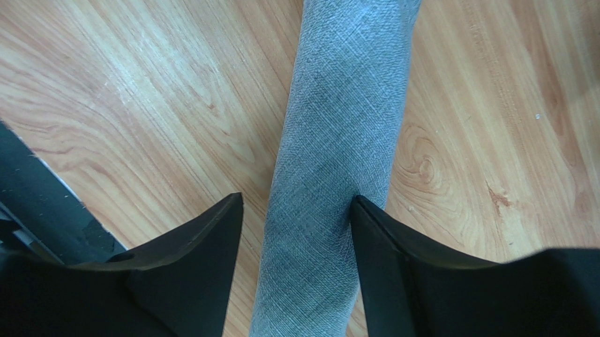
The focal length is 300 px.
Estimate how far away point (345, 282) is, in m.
0.142
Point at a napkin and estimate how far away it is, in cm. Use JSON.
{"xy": [338, 126], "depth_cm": 12.9}
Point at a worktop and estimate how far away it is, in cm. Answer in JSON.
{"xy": [126, 98], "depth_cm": 14.4}
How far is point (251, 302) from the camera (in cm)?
18.1
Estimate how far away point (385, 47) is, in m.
0.125
